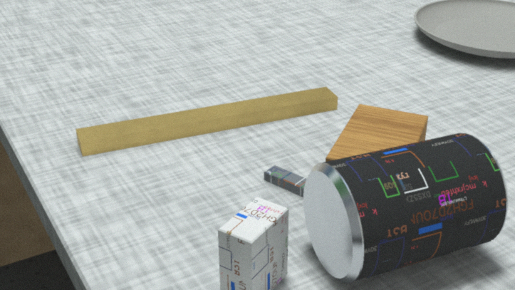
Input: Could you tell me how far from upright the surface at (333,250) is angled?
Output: around 0°
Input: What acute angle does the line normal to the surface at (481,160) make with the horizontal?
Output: around 64°
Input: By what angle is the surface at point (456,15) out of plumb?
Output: around 68°
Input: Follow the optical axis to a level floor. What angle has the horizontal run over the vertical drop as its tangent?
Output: around 60°
